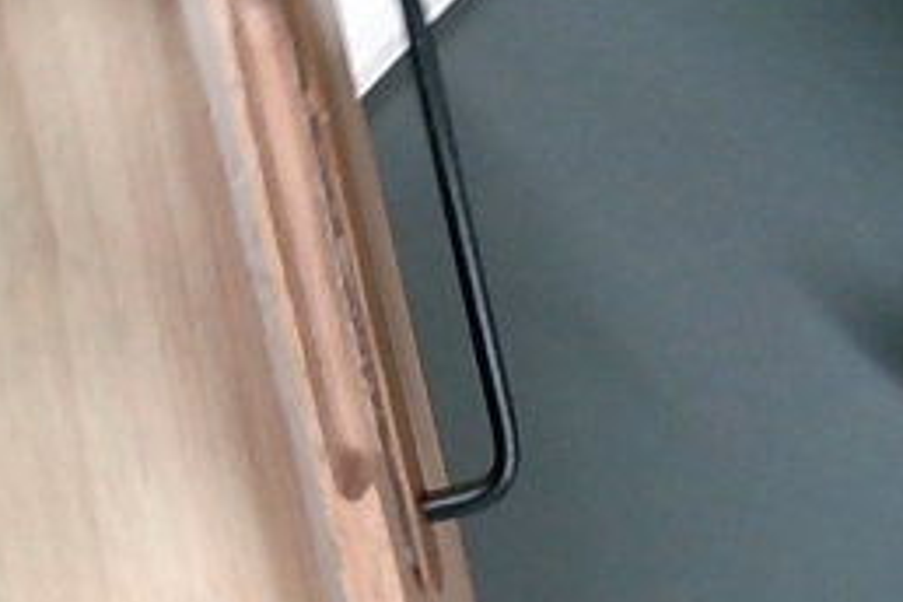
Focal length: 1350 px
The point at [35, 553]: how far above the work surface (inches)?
8.1 inches
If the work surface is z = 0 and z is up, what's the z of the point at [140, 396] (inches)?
8.1 inches
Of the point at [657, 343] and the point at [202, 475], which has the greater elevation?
The point at [202, 475]
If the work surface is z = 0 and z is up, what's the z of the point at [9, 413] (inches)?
8.1 inches
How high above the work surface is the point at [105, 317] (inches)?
8.1 inches
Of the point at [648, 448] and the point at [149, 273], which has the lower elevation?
The point at [648, 448]
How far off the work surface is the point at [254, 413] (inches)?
8.0 inches
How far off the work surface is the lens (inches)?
24.6 inches
